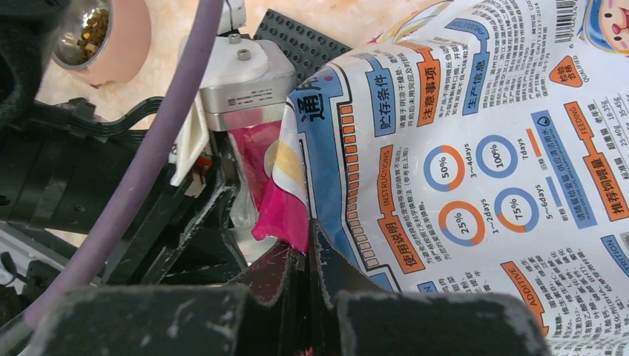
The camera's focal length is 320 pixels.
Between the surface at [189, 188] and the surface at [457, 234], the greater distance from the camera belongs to the surface at [457, 234].
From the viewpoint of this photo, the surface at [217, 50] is 0.139 m away.
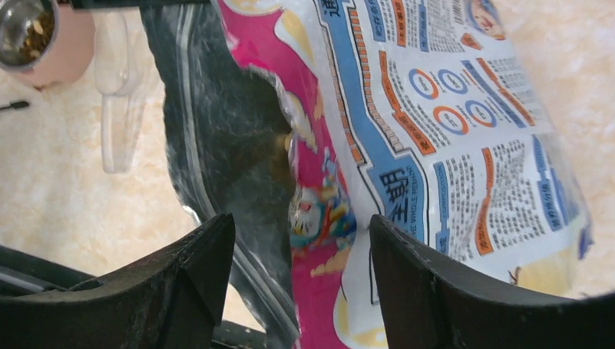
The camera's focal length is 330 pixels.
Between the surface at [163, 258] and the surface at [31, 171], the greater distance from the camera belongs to the surface at [31, 171].
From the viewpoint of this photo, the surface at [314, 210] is 0.142 m away.
